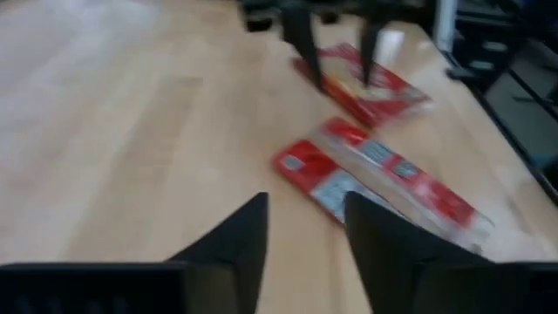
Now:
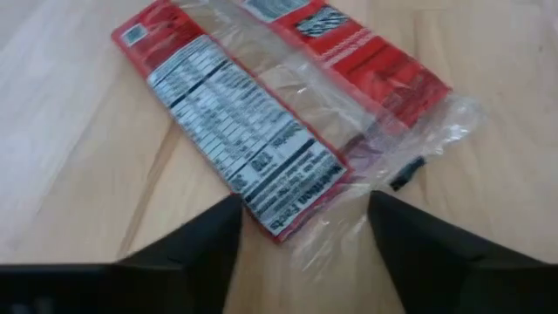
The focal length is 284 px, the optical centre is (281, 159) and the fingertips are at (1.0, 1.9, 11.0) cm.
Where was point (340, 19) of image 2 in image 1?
[413, 167]
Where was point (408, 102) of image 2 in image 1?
[460, 216]
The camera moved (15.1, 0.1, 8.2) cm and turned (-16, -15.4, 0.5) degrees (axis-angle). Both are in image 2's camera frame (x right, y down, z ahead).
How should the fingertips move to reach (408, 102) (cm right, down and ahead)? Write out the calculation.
In image 1: (460, 216)
Lens distortion: small
Corrected for the turn = (460, 216) rotated by (16, 15.4, -0.5) degrees = (587, 137)
Shift in x = 587 - 408 = 179 px
Pixels from centre = 587 - 281 = 306 px
Depth = (focal length * move right - pixels from centre * move ahead) / shift = (284 * 15.1 - 306 * 8.2) / 179 = (4288.4 - 2509.2) / 179 = 1779.2 / 179 = 9.9 cm
Right of the camera = (x - centre x) * depth / focal length = (408 - 281) * 9.9 / 284 = 4.4 cm
Down from the camera = (y - centre y) * depth / focal length = (102 - 159) * 9.9 / 284 = -2.0 cm
Offset = (right, down, depth) - fingertips = (4.4, -2.0, 9.9) - (1.0, 1.9, 11.0) = (3.4, -3.9, -1.1) cm
Would the fingertips close on that exact spot? no
